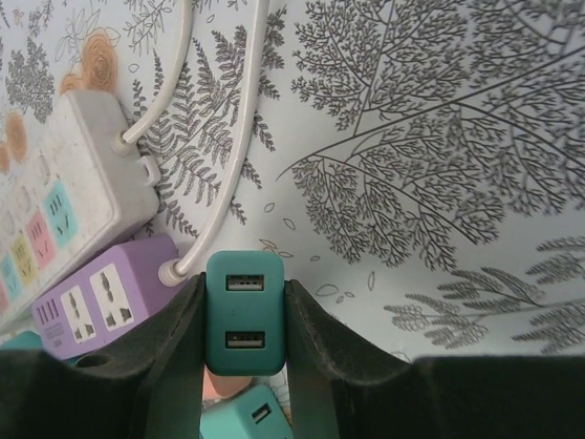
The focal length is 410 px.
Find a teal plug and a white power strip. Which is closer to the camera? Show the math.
Teal plug: at (243, 278), depth: about 13.2 cm
White power strip: at (80, 196), depth: about 22.9 cm
Compare the depths: 13.2 < 22.9
Closer: teal plug
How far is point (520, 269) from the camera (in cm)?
12.3
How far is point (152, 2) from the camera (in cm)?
20.6
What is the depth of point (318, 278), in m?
0.172
